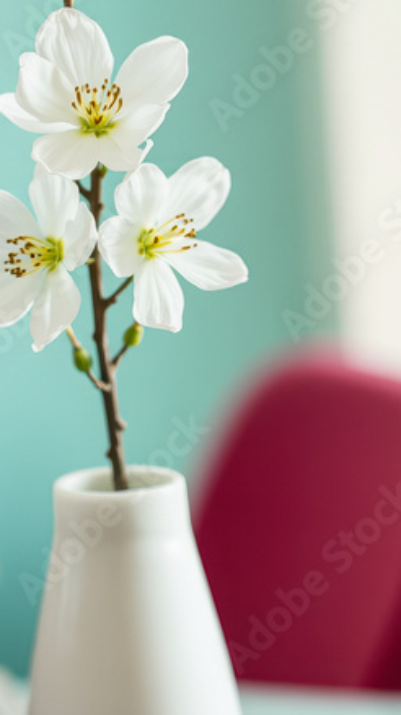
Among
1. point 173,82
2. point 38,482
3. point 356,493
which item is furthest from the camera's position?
point 38,482

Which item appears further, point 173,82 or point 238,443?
point 238,443

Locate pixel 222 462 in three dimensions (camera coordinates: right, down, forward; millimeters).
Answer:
(23, 110, 1524)

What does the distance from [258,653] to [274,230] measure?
4.27 feet

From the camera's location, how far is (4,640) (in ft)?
8.13

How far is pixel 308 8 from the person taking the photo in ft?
8.40

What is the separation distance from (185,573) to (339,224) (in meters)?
2.03

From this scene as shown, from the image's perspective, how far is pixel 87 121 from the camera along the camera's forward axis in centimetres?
60

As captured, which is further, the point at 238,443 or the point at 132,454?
the point at 132,454

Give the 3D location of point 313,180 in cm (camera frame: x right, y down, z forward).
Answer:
(21, -32, 263)

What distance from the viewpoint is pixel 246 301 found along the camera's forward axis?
2.63 m

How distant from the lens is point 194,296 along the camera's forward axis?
2.44 metres

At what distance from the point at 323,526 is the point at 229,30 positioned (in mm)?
1328

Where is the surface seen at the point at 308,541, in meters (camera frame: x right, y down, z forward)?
(0.11, 0.18, 1.43)

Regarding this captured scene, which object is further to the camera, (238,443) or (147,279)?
(238,443)

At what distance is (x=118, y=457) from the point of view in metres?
0.66

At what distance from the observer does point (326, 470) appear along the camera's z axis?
143cm

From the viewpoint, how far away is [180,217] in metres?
0.61

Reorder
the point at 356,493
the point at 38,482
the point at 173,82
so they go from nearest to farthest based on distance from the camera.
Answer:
1. the point at 173,82
2. the point at 356,493
3. the point at 38,482

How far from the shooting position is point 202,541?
4.95 ft

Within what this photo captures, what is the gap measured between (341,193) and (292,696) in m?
1.69

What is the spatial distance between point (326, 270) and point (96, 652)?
2.06 m

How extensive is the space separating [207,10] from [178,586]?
1965mm
